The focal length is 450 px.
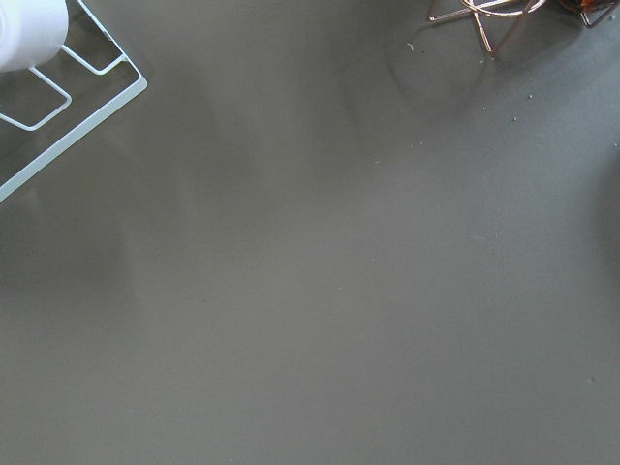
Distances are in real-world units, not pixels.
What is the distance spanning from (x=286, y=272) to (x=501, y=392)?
189 millimetres

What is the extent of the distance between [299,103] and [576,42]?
242 mm

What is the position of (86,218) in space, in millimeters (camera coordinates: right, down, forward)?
(-182, -14, 366)

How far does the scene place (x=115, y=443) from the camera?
343 millimetres

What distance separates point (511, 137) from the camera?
371mm

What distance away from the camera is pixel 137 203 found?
367 millimetres

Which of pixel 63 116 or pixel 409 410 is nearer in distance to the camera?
pixel 409 410

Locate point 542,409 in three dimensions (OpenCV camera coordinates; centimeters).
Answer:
(17.7, 13.3, 34.3)

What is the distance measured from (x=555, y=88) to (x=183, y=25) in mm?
319

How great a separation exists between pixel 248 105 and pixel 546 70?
0.828ft

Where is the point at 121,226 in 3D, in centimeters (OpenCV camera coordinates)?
(-15.3, -0.7, 36.5)

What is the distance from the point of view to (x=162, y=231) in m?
0.36

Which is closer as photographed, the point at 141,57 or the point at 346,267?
the point at 346,267

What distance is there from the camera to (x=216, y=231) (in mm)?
364

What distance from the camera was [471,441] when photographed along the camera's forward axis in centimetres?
34.1

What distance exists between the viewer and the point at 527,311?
353 mm

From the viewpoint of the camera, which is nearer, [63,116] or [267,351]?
[267,351]

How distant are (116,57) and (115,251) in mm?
165

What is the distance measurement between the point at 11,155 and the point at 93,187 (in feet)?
0.25

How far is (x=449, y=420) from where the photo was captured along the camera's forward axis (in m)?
0.34

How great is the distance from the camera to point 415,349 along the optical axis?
350 millimetres
